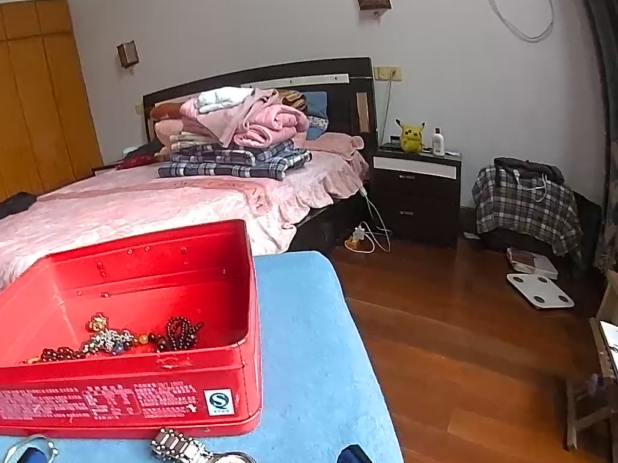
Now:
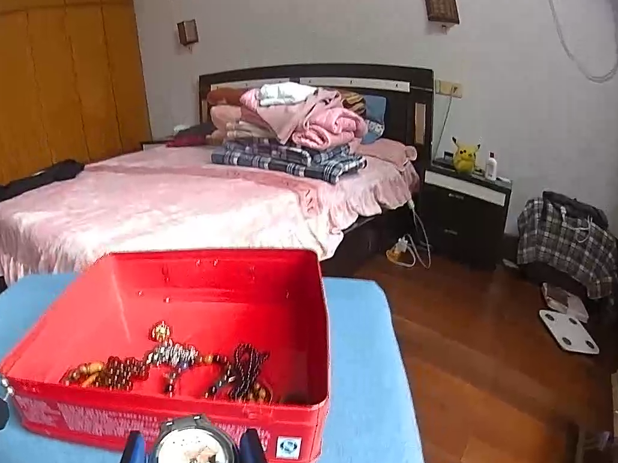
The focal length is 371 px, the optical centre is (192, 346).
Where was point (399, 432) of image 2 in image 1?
[353, 380]
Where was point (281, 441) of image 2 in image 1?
[209, 396]
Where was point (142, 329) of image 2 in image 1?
[82, 324]
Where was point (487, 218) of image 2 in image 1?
[441, 193]
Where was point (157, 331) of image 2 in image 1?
[94, 322]
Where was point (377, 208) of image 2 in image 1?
[328, 199]
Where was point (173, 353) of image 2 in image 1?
[107, 338]
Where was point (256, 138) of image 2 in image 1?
[199, 146]
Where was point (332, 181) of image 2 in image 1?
[278, 177]
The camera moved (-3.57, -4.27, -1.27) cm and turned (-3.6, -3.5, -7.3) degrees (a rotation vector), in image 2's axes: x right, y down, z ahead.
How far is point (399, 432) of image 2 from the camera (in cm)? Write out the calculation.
Same point in image 1: (353, 380)
Lens distortion: too large to triangulate
Depth by eye ~ 25.1 cm
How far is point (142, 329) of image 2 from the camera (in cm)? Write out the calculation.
Same point in image 1: (82, 324)
Lens distortion: small
With the camera's turn undone = (82, 324) rotated by (3.6, 3.5, 7.3) degrees = (111, 289)
Shift in y = 289 - 329 = -40 px
Pixels from centre = 289 - 346 = -57 px
Depth = (focal length * move down - pixels from centre * move ahead) / shift = (371 * (-4.27) - (-57) * (-1.27)) / (-40) = (-1584.17 - 72.39) / (-40) = -1656.56 / (-40) = 41.4 cm
